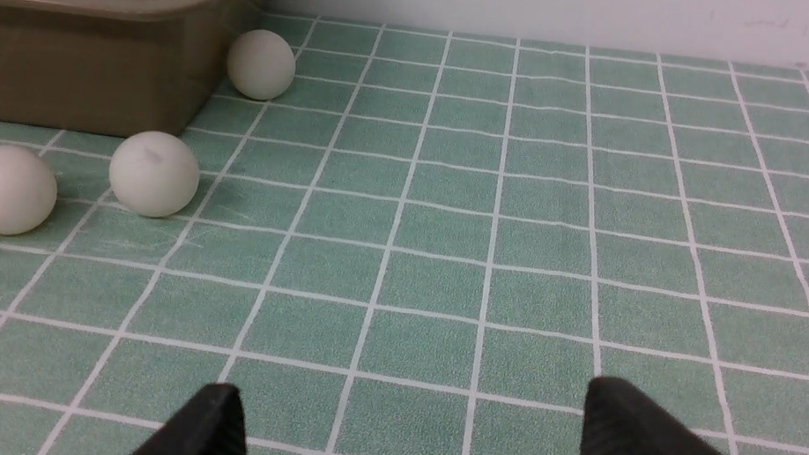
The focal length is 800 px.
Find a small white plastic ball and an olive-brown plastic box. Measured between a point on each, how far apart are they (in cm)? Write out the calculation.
Small white plastic ball: pixel (155, 167), depth ~ 35.4 cm
Olive-brown plastic box: pixel (49, 13), depth ~ 36.7 cm
Difference across the image ~ 8.8 cm
Depth difference = 36.7 - 35.4 = 1.3 cm
Total distance = sqrt(difference across the image**2 + depth difference**2) = sqrt(8.8**2 + 1.3**2) = 8.9 cm
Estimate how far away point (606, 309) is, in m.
0.34
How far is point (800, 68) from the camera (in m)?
0.53
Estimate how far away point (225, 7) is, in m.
0.43
